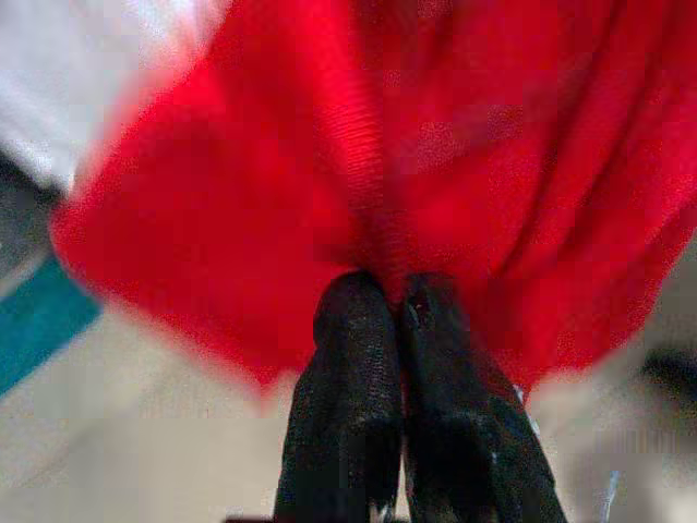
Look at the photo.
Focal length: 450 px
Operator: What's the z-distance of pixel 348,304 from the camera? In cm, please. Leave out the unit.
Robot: 7.4
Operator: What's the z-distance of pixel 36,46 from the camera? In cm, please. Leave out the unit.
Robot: 33.5
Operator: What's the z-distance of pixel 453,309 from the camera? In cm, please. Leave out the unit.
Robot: 7.3
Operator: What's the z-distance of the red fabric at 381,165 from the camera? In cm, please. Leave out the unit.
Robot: 7.2
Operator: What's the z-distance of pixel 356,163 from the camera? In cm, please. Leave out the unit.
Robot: 7.2
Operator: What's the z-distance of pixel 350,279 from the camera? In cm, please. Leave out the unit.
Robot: 7.8
